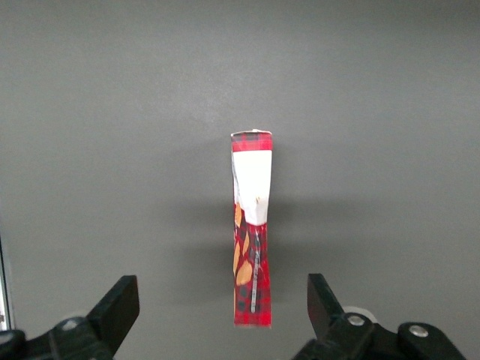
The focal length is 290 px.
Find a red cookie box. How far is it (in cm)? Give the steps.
Pixel: (253, 233)
Edges: (251, 130), (254, 325)
Apparent size = √((254 − 251)² + (325 − 130)²) = 195 px
Physical size ≈ 20.9 cm
Depth = focal length × physical size ÷ apparent size = 290 × 20.9 ÷ 195 = 31.1 cm
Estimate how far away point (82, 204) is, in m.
0.407
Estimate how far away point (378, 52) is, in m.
0.373
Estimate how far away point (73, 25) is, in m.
0.376
